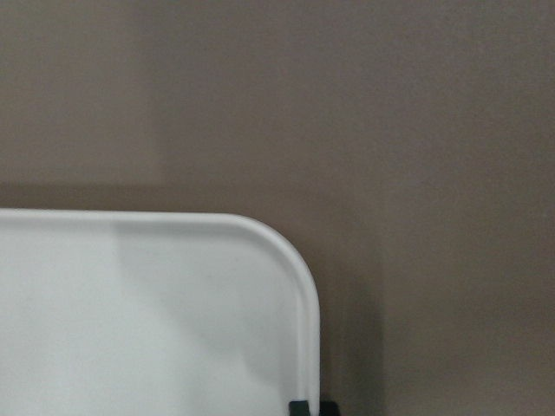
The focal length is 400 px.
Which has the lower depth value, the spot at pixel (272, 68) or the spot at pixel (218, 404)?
spot at pixel (272, 68)
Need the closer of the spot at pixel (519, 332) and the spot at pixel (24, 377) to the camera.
spot at pixel (519, 332)
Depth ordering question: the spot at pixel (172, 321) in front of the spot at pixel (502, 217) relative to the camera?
Nope
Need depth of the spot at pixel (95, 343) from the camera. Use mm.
162
